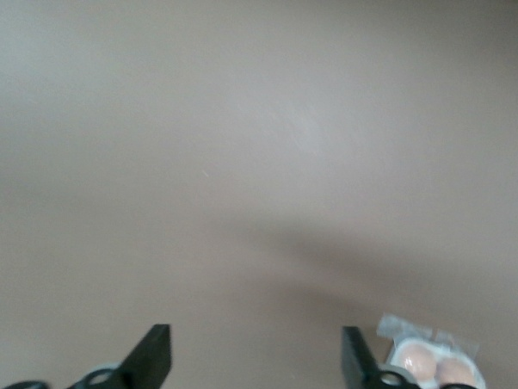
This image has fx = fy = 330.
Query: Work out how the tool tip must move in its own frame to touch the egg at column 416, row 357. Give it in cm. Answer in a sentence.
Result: The fingertips will meet the egg at column 416, row 357 after a gripper-frame move of 18.2 cm to the right, 14.3 cm down and 23.7 cm forward.
